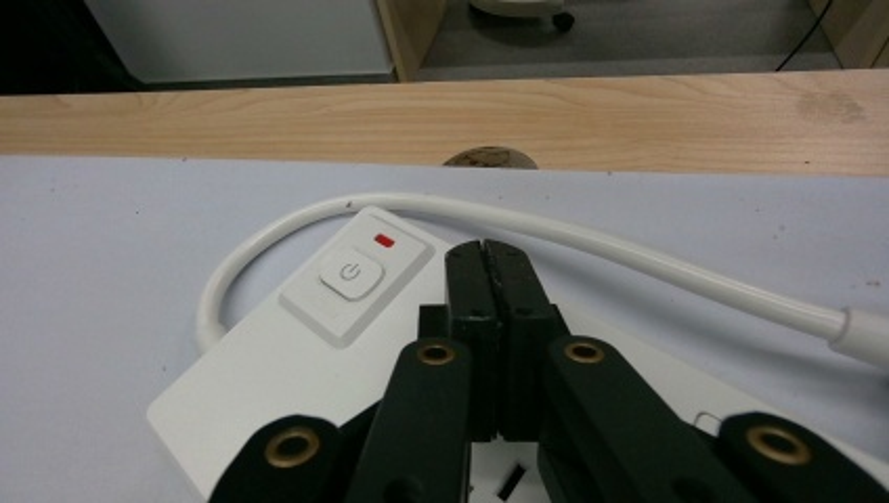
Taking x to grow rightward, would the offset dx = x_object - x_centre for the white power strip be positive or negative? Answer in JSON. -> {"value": "negative"}
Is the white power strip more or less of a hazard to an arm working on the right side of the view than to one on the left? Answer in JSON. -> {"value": "less"}
